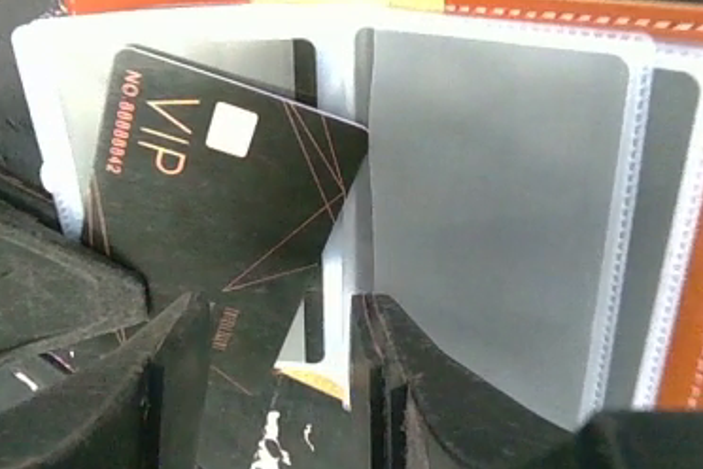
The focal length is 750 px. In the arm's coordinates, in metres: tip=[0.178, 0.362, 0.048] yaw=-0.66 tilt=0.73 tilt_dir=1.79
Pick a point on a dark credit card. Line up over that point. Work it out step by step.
Dark credit card: at (214, 207)
Where the gripper would land: (341, 259)
Gap right in the image ≈ -0.025 m
Gap up in the image ≈ 0.011 m
Image right, in the arm's axes = (cos(yaw), sin(yaw)) = (cos(-0.66), sin(-0.66)) = (0.790, -0.613)
Image up, in the arm's axes = (-sin(yaw), cos(yaw)) = (0.613, 0.790)
Move = gap right × image right + gap up × image up = -0.025 × (0.790, -0.613) + 0.011 × (0.613, 0.790) = (-0.013, 0.024) m
New position = tip + move = (0.178, 0.362) + (-0.013, 0.024) = (0.165, 0.386) m
Length of the move = √((-0.013)² + 0.024²) = 0.027 m
Lined up before moving (within 0.02 m)? 0.027 ≥ 0.02, so no
